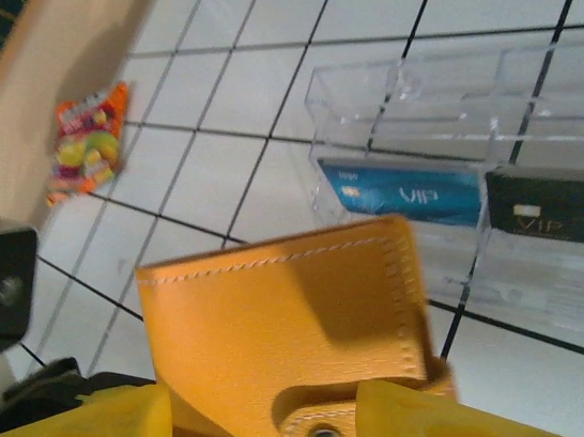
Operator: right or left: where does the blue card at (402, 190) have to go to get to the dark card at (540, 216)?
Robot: Right
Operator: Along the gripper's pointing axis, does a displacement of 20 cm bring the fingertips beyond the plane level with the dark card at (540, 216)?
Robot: Yes
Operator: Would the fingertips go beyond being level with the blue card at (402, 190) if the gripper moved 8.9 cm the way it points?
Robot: No
